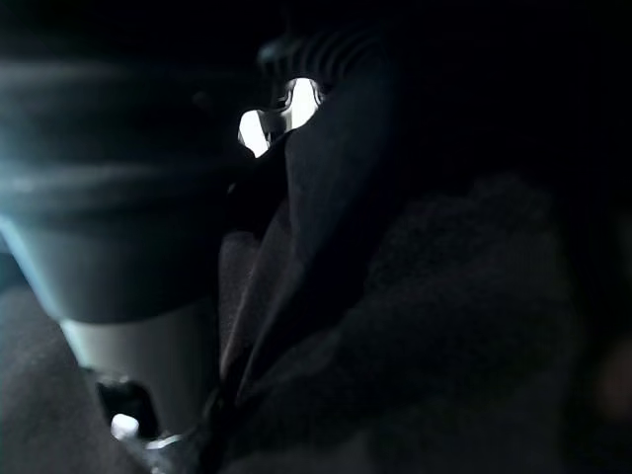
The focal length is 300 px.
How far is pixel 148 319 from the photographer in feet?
0.212

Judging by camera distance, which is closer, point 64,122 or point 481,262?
point 64,122

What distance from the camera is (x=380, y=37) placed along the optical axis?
0.220 feet

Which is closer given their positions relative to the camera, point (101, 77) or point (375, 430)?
point (101, 77)

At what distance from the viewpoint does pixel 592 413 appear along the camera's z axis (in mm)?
67

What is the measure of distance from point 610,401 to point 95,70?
122 millimetres

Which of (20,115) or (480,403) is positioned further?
(480,403)

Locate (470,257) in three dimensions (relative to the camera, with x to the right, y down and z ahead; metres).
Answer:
(0.043, 0.002, 0.079)

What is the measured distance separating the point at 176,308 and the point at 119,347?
1.5 centimetres

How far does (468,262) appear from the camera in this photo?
0.257 ft

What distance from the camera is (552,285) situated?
0.242 feet

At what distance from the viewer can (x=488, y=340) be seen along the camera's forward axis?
0.233 ft

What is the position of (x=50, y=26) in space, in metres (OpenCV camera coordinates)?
(-0.034, -0.029, 0.038)

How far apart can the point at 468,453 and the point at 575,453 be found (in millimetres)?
23

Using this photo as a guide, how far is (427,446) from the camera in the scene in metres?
0.074

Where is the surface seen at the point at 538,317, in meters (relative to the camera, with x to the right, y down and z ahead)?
(0.055, 0.016, 0.071)

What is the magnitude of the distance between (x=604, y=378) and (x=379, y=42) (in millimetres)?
95

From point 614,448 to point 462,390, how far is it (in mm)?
32

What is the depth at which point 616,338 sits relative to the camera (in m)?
0.076

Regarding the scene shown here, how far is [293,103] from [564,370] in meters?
0.122

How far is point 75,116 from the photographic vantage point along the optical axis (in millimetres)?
45
